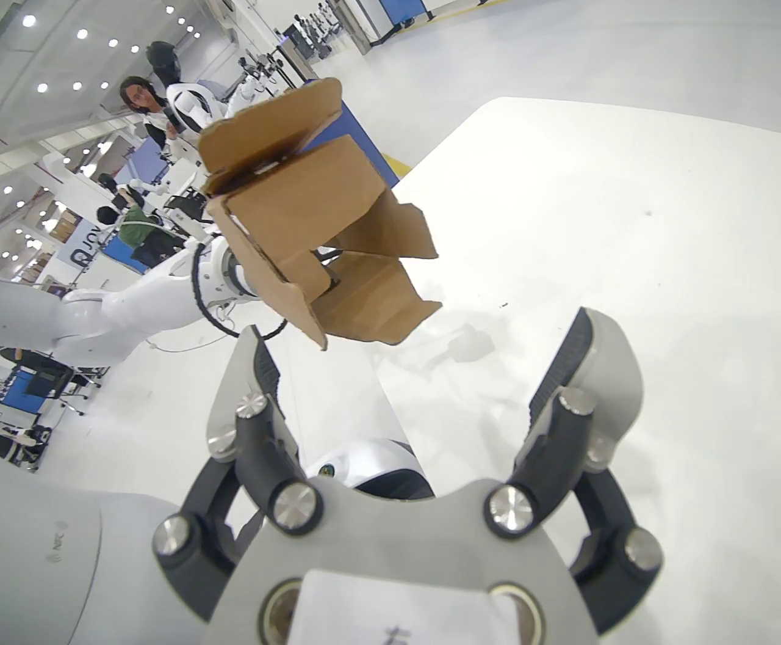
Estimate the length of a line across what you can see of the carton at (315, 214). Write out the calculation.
Physical size ≈ 13.2 cm
Edge pixels: (254, 106), (390, 344)
Apparent size = sqrt((390 - 254)^2 + (344 - 106)^2) = 274 px
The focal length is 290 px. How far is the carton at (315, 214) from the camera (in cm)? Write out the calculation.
Distance = focal length * physical size / apparent size = 290 * 13.2 / 274 = 14.0 cm
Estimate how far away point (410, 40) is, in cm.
409.4
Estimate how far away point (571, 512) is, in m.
0.25
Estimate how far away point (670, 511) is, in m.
0.22
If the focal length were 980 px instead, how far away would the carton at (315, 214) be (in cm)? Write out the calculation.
Distance = focal length * physical size / apparent size = 980 * 13.2 / 274 = 47.2 cm
